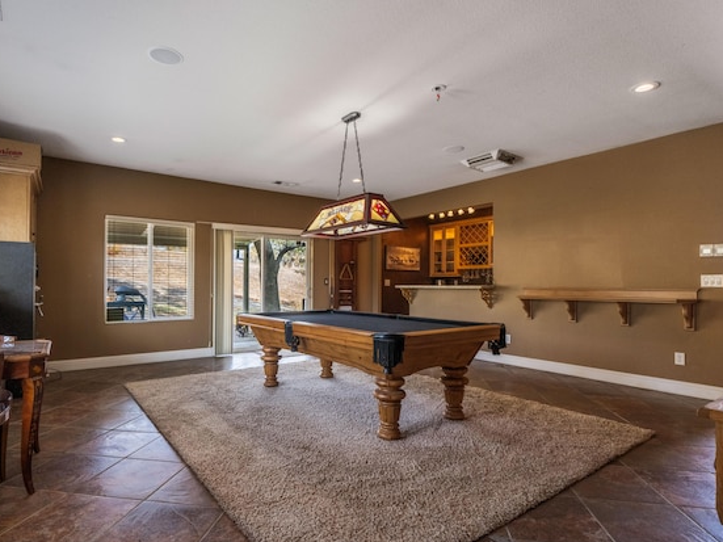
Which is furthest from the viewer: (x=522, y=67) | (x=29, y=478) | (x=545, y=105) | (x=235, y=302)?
(x=235, y=302)

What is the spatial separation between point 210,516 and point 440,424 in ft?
5.78

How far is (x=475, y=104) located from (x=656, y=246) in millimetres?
2583

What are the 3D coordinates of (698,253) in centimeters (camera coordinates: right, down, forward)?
(339, -17, 394)

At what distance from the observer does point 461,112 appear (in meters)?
3.71

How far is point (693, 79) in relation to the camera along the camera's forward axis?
117 inches

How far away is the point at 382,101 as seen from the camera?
3505 mm

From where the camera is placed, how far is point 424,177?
6122 mm

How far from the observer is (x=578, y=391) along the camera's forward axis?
413 cm

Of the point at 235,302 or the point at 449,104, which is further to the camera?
the point at 235,302

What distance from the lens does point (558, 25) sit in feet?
7.92

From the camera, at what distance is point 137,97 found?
11.6 feet

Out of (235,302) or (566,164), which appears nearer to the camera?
(566,164)

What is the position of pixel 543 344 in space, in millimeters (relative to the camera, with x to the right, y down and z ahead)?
(2391, 958, 5214)

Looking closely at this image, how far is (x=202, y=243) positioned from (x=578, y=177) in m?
5.35

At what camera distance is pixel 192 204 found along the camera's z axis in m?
6.24

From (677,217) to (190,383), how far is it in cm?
543

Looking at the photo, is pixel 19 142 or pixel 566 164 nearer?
pixel 19 142

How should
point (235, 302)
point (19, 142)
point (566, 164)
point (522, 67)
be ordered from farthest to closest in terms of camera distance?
point (235, 302), point (566, 164), point (19, 142), point (522, 67)

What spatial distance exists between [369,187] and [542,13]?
4529 mm

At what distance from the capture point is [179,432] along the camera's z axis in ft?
9.93

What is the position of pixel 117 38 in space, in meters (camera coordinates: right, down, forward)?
(-1.57, -1.50, 2.69)

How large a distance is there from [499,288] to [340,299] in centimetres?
333
